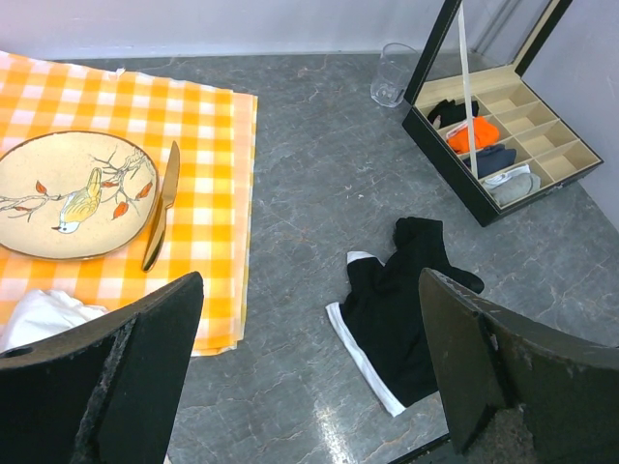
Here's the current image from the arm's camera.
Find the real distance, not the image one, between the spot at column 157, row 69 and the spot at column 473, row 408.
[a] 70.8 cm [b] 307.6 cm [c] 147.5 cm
a
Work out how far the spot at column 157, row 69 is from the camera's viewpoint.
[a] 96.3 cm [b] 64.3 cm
b
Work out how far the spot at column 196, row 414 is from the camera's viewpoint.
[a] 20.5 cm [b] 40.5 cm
b
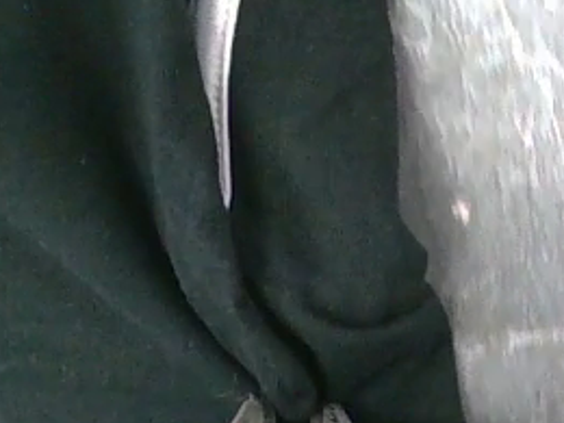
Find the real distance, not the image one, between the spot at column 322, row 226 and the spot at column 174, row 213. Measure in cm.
2.5 cm
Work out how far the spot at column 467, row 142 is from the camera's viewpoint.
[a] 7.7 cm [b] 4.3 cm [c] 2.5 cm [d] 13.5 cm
d
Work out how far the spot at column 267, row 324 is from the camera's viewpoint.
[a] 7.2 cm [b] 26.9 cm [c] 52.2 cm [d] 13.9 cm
d
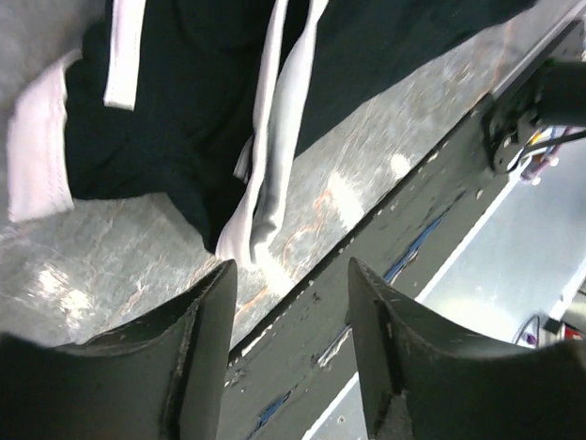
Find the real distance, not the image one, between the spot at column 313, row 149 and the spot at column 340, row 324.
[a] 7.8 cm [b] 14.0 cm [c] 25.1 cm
b
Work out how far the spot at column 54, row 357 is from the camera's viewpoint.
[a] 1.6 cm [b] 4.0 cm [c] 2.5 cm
b
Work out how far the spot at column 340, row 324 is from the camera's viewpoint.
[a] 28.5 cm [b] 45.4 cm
a
